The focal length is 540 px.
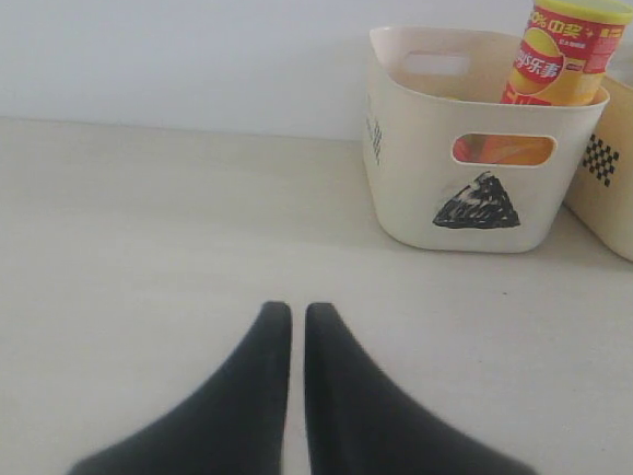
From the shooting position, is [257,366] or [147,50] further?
[147,50]

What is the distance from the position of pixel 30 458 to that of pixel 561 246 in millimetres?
298

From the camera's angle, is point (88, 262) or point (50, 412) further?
point (88, 262)

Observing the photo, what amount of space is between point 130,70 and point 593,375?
1.200ft

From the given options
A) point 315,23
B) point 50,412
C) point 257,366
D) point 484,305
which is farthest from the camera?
point 315,23

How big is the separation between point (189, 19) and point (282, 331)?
344 millimetres

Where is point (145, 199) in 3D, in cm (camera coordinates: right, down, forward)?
(-11.0, -2.4, 34.6)

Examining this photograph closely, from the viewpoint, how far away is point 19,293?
266mm

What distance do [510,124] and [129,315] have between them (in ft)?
0.67

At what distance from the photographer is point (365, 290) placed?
0.939 feet

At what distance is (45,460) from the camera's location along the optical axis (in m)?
0.20

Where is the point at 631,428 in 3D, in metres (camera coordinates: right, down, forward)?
(0.127, 0.077, 0.226)

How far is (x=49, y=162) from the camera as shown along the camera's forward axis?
38.1cm

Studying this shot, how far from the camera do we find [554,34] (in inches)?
10.41

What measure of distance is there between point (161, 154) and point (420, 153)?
0.699ft

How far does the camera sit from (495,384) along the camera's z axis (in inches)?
9.44

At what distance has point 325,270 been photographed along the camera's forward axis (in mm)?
298

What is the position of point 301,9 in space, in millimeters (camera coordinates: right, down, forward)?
(-11, -163, 381)

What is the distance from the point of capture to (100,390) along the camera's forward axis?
0.22 m

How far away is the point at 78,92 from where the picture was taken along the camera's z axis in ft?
1.38

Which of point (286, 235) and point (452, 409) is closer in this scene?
point (452, 409)

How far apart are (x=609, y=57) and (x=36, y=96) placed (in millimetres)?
401

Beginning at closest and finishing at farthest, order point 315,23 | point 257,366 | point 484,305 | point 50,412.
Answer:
point 257,366 < point 50,412 < point 484,305 < point 315,23
